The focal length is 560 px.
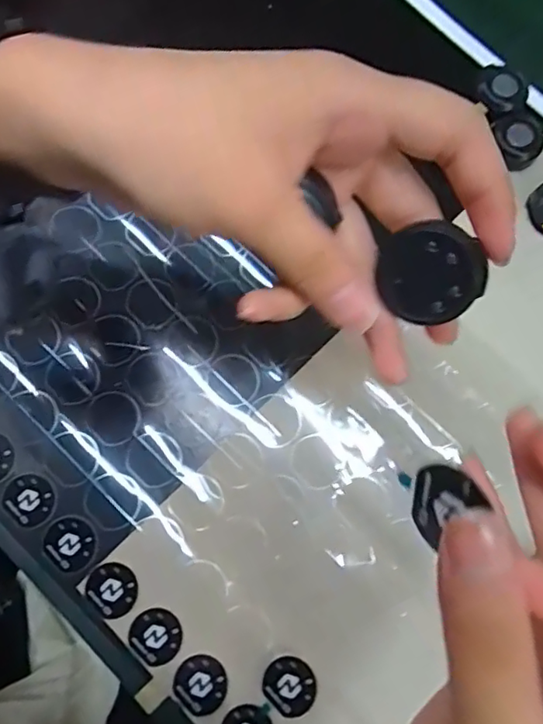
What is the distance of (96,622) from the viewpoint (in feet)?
0.841

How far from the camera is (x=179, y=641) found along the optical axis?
0.256 m

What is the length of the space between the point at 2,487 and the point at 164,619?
0.328ft

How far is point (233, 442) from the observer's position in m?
0.277

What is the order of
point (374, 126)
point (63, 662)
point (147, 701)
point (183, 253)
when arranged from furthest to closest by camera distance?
point (63, 662), point (183, 253), point (147, 701), point (374, 126)

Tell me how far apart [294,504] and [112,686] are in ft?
0.650

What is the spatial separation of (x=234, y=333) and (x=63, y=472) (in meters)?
0.107

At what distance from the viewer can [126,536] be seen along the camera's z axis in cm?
26.4

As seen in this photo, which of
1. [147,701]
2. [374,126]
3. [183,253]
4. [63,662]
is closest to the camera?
[374,126]

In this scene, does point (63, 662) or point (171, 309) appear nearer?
point (171, 309)

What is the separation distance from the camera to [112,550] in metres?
0.263

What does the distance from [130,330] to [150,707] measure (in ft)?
0.577

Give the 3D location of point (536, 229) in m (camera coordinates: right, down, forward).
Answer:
(0.144, -0.072, 0.303)

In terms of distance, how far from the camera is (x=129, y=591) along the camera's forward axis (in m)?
0.259

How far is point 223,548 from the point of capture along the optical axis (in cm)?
26.6

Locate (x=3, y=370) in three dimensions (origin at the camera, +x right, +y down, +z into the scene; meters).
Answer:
(-0.134, 0.004, 0.279)

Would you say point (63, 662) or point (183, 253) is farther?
point (63, 662)

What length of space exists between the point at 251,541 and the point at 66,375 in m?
0.123

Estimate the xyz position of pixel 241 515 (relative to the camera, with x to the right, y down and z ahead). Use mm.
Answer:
(-14, 74, 270)

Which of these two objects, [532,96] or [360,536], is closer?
[360,536]

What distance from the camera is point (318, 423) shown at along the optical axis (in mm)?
278

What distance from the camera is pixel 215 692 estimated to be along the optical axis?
250 mm
